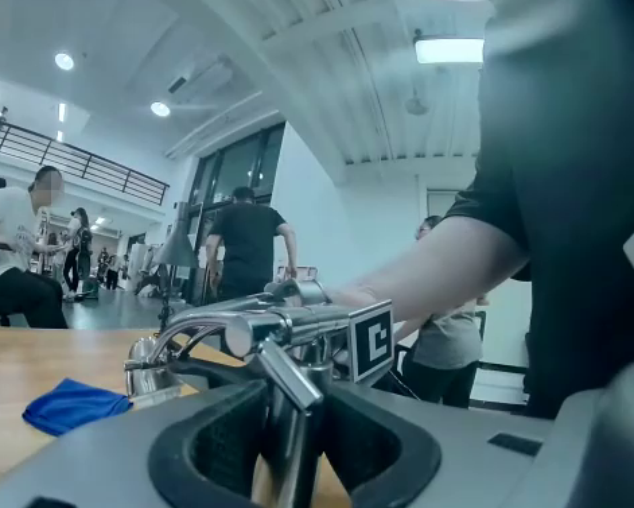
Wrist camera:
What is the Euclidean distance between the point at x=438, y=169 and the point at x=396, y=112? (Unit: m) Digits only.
0.99
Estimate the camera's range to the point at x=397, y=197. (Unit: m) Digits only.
2.65
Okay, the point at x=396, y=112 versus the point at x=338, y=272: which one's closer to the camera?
point at x=396, y=112
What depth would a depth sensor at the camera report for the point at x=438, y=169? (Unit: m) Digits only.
2.45
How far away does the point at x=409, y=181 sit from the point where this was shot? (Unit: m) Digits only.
2.64
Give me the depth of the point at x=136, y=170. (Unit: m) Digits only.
4.00
